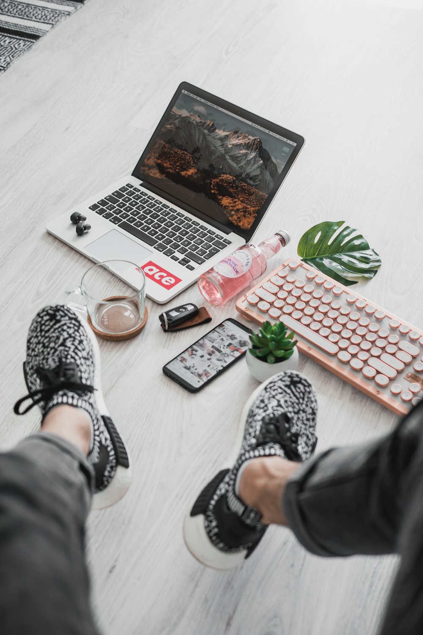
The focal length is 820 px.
The breadth of the black and white knit sneaker @ [262, 437] is about 0.3 feet.
The pink drink in bottle @ [240, 269] has a width of 0.2 feet.
Edge to edge, the smartphone @ [209, 355] spans 0.2 feet.
